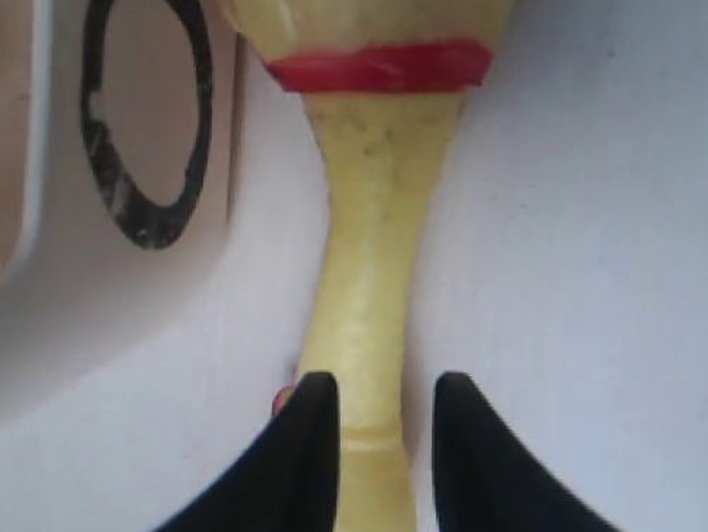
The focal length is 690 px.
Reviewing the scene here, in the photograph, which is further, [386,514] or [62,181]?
[386,514]

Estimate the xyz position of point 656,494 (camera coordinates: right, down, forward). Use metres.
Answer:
(0.083, 0.062, 0.190)

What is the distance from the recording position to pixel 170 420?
22.6 centimetres

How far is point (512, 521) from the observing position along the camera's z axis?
0.243 ft

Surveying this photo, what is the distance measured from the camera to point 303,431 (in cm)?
9.5

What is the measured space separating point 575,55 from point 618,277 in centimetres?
6.1

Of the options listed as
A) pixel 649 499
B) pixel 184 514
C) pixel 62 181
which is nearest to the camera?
pixel 184 514

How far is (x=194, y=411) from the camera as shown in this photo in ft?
0.73

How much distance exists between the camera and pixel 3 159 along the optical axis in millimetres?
219

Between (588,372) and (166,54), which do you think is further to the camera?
(588,372)

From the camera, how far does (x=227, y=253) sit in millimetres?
213

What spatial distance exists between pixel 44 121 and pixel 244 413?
0.12 meters

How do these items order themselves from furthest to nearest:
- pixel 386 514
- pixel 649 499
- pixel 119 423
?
pixel 119 423, pixel 649 499, pixel 386 514

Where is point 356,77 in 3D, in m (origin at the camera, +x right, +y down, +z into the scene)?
(0.001, -0.039, 0.141)

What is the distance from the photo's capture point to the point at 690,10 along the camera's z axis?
0.17 m

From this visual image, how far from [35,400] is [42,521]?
42mm

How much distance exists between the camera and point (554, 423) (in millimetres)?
194

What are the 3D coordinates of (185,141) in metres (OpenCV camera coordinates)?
(-0.040, -0.030, 0.167)

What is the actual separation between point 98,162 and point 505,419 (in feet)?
0.42

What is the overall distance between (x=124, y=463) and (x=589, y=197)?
0.553ft

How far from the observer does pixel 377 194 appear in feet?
0.50

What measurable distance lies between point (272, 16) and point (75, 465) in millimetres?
169

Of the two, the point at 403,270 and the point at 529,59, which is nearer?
the point at 403,270
